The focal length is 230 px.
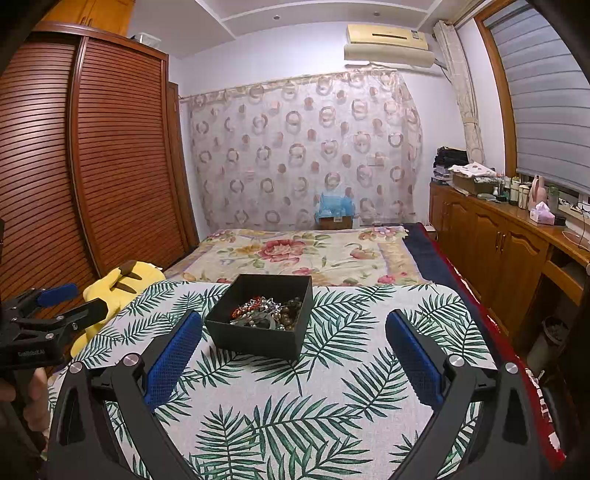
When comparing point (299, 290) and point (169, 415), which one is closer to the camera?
point (169, 415)

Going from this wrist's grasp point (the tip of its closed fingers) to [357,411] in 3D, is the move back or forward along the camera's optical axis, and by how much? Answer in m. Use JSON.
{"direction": "forward", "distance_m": 0.063}

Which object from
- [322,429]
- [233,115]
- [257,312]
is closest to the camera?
[322,429]

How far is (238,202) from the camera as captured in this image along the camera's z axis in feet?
7.44

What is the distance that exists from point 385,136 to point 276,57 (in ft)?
4.41

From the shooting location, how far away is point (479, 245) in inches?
45.53

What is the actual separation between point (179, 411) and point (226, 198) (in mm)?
2265

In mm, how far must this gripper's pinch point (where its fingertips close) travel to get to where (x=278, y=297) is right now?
254

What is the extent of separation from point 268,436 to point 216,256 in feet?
3.83

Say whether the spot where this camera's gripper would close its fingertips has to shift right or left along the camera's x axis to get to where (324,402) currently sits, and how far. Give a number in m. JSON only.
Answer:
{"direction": "right", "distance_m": 0.033}

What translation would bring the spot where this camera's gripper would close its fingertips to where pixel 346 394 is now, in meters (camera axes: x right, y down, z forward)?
(0.059, 0.128, 0.086)

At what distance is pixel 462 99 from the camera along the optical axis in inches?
49.93

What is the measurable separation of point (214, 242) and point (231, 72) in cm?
180.7

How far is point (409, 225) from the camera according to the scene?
141.5 centimetres

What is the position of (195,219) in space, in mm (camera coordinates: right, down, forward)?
(-1069, -322, 2304)

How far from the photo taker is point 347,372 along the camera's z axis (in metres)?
0.24

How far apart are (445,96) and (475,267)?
1.69 meters

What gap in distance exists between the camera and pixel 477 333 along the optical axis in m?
0.24

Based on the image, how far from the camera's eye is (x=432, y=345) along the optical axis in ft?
0.24

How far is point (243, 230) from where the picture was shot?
5.302 ft

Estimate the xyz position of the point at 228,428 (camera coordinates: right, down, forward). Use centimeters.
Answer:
(-7.1, 19.5, 18.2)

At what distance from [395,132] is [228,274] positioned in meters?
1.88

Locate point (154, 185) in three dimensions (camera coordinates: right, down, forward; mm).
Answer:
(-804, -365, 1102)

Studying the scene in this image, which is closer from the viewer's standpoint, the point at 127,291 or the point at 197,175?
the point at 127,291

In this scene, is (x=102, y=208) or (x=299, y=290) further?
(x=102, y=208)

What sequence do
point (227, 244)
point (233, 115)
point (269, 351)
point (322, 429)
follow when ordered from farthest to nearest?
point (233, 115) → point (227, 244) → point (269, 351) → point (322, 429)

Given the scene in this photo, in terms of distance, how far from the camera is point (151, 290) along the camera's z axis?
47.0cm
